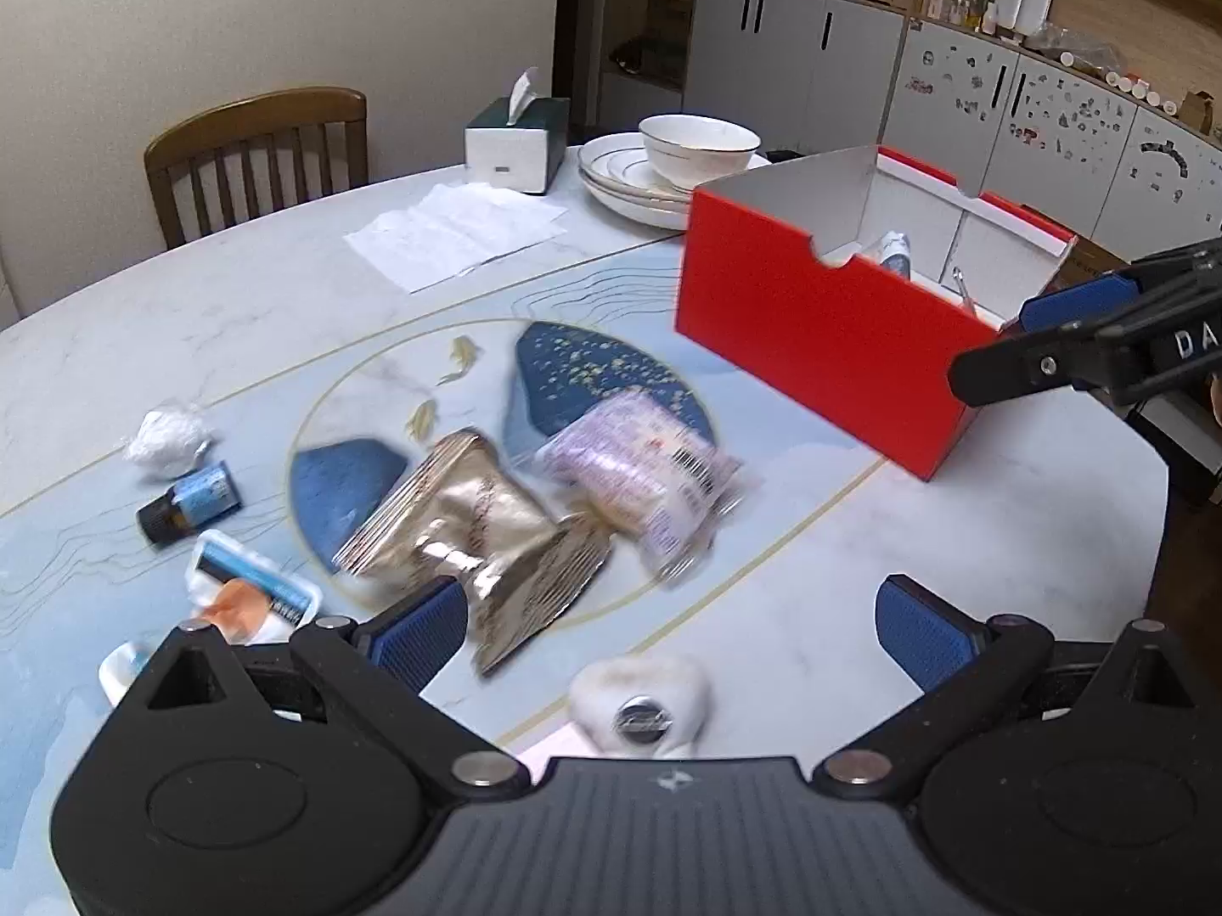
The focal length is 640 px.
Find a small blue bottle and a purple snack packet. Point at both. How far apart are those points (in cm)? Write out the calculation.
Small blue bottle: pixel (192, 501), depth ≈ 26.1 cm
Purple snack packet: pixel (645, 484), depth ≈ 28.8 cm
Difference across the image ≈ 23.8 cm
Depth difference = 28.8 - 26.1 = 2.7 cm
Distance = √(difference across the image² + depth difference²) = √(23.8² + 2.7²) = 24.0 cm
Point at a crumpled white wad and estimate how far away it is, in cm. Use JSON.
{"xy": [167, 441], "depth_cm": 27.8}
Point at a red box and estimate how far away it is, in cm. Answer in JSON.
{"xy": [814, 338], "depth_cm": 37.7}
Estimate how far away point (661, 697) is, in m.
0.220
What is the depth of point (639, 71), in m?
2.763
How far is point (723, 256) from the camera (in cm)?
39.4
